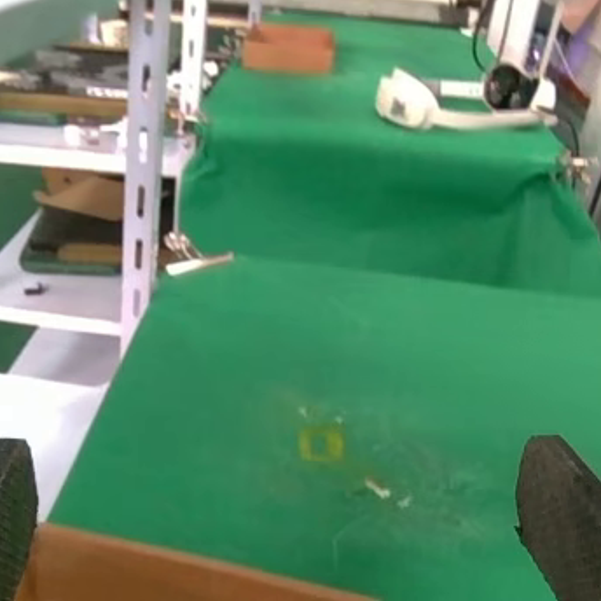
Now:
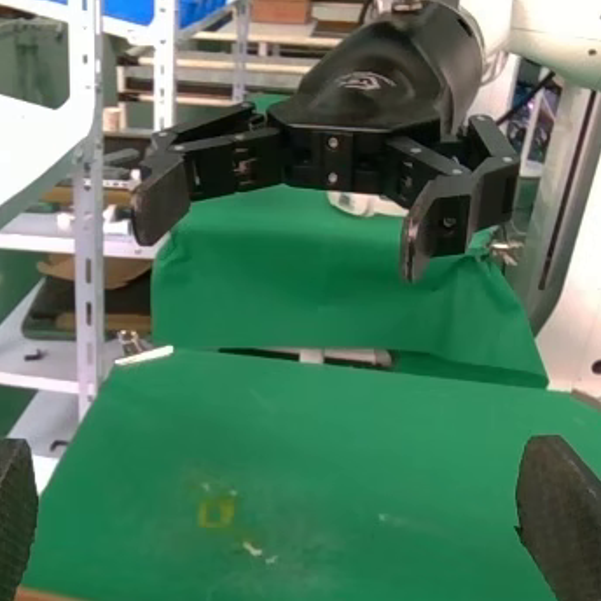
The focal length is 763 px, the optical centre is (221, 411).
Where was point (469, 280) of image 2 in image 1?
[537, 202]
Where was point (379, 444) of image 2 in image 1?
[504, 366]
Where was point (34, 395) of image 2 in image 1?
[33, 332]
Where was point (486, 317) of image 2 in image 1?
[556, 244]
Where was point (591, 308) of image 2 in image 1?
out of view
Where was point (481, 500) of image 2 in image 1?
out of view
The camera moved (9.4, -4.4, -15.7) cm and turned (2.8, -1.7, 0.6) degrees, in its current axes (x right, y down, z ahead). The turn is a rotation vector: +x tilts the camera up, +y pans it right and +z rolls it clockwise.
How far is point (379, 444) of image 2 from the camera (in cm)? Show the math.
Same point in image 1: (504, 366)
Lens distortion: small
With the camera's turn undone = (504, 366) rotated by (-2.8, 1.7, -0.6) degrees = (529, 400)
Shift in x = 529 − 379 = 150 px
Pixels from centre = 529 − 221 = 308 px
Depth = (focal length × move right − pixels from centre × move ahead) ÷ shift = (763 × 9.4 − 308 × (-15.7)) ÷ 150 = (7172.2 − (-4835.6)) ÷ 150 = 12007.8 ÷ 150 = 80.1 cm
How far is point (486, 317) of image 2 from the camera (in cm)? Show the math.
Same point in image 1: (556, 244)
Lens distortion: small
With the camera's turn undone = (556, 244) rotated by (-2.8, 1.7, -0.6) degrees = (578, 277)
Shift in x = 578 − 486 = 92 px
Pixels from centre = 578 − 221 = 357 px
Depth = (focal length × move right − pixels from centre × move ahead) ÷ shift = (763 × 9.4 − 357 × (-15.7)) ÷ 92 = (7172.2 − (-5604.9)) ÷ 92 = 12777.1 ÷ 92 = 138.9 cm
